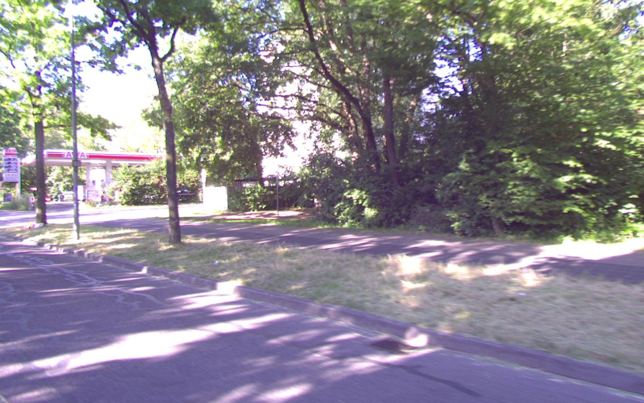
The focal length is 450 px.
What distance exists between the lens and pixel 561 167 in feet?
35.0

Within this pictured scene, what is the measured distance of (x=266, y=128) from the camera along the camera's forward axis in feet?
98.5

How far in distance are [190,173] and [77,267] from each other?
31.5 metres

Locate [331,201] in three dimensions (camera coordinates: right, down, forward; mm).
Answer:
(420, -7, 18670)

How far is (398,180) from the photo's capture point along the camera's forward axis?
16926 mm

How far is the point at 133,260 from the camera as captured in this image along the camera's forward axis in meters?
10.5

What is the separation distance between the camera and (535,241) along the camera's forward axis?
407 inches

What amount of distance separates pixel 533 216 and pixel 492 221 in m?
1.12

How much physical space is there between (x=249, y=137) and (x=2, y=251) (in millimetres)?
17116

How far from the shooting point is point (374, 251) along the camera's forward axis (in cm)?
971

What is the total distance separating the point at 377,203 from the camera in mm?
15882

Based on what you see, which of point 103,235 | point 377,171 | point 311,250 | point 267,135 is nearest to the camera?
point 311,250

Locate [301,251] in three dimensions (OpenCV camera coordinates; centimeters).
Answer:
(-45, 107, 1002)

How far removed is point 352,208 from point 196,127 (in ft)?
43.7

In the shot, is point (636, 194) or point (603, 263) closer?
point (603, 263)

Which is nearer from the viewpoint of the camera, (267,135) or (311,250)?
(311,250)

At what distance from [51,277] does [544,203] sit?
10.8 meters

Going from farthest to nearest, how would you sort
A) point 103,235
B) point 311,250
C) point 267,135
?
point 267,135
point 103,235
point 311,250

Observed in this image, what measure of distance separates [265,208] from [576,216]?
61.8 ft

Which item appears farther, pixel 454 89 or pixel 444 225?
pixel 444 225

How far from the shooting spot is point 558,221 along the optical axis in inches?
436

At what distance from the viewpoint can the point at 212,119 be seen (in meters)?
24.9

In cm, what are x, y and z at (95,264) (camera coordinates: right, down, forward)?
(-513, 138, 1064)
